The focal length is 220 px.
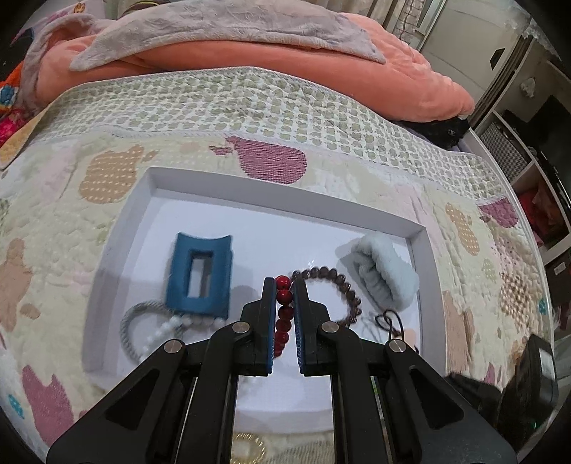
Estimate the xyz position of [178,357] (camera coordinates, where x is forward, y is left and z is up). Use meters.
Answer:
(0.060, 0.036, -0.042)

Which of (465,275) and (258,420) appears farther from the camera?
(465,275)

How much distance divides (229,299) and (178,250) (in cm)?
6.0

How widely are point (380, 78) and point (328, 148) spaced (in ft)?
0.841

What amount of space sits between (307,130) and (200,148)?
0.184 meters

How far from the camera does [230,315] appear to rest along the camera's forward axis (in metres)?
0.174

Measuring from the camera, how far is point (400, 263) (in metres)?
0.198

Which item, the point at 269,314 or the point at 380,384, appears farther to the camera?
the point at 269,314

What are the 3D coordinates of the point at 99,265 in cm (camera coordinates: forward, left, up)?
(13.4, 15.2, -2.6)

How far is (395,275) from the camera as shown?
0.611 feet

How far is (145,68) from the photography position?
31.2 centimetres

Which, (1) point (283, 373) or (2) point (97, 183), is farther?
(2) point (97, 183)

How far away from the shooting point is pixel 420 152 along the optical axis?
1.361 feet

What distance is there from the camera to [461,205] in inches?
14.40

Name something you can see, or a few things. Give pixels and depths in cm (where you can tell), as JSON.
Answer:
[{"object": "grey braided band", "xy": [132, 325]}, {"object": "gold bracelet", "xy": [246, 446]}, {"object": "pale blue fluffy scrunchie", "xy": [387, 271], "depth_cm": 18.8}, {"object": "red bead bracelet", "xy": [284, 314]}, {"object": "white shallow tray", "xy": [286, 200], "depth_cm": 22.8}, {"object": "brown bead bracelet", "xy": [343, 289]}]

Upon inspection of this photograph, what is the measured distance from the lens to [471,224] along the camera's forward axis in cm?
34.2

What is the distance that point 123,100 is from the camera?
11.70 inches

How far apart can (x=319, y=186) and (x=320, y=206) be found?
5.3 centimetres
